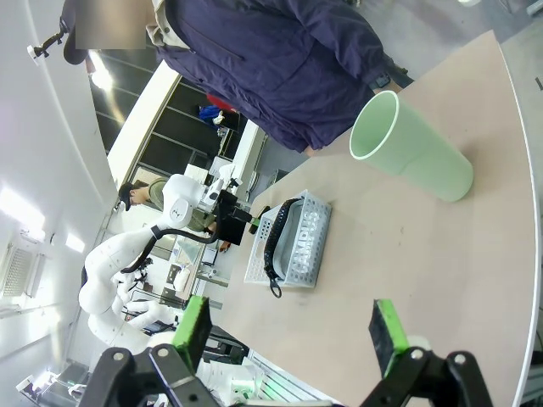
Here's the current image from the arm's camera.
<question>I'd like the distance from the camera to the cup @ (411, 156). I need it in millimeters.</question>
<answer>307 millimeters.</answer>
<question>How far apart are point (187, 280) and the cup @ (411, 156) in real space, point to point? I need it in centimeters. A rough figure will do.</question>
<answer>246 centimeters.</answer>
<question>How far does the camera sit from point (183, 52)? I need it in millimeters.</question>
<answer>739 millimeters.</answer>
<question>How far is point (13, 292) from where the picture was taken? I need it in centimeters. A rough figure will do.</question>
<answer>217 centimeters.</answer>
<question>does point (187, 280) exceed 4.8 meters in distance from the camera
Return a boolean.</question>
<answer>False</answer>
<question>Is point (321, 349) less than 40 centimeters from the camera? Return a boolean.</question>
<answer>False</answer>
